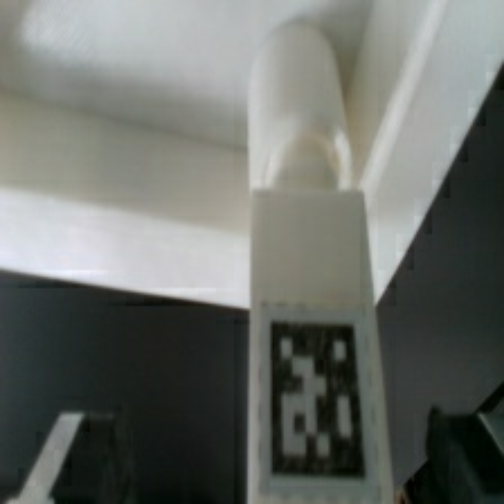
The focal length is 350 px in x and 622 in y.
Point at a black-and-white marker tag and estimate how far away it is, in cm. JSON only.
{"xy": [311, 397], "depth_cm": 8.1}
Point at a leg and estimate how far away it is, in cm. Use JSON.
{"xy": [311, 271], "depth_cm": 8.9}
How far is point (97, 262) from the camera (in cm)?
13.1
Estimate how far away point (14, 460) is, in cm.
29.0
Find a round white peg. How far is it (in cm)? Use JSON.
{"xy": [300, 109], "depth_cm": 10.2}
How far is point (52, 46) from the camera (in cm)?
11.8
